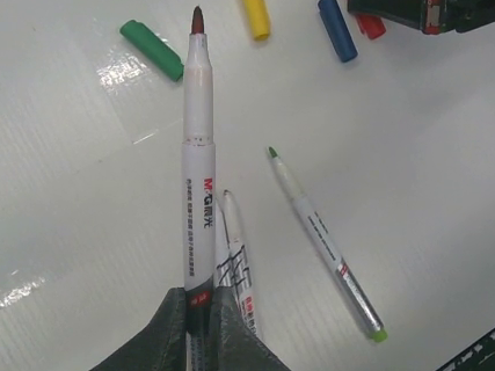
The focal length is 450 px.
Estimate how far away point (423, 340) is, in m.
0.29
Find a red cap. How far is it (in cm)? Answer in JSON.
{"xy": [372, 28], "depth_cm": 29.2}
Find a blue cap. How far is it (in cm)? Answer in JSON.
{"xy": [333, 20], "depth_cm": 27.9}
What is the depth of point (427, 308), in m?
0.29
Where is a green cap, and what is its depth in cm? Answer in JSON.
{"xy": [140, 36], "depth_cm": 25.5}
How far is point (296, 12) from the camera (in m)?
0.29
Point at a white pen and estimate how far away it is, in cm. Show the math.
Location: (310, 219)
Opposite edges: (268, 148), (381, 341)
Apparent size = sqrt((381 - 268)**2 + (341 - 148)**2) = 224 px
Physical size ~ 13.6 cm
Depth = focal length * physical size / apparent size = 450 * 13.6 / 224 = 27.3 cm
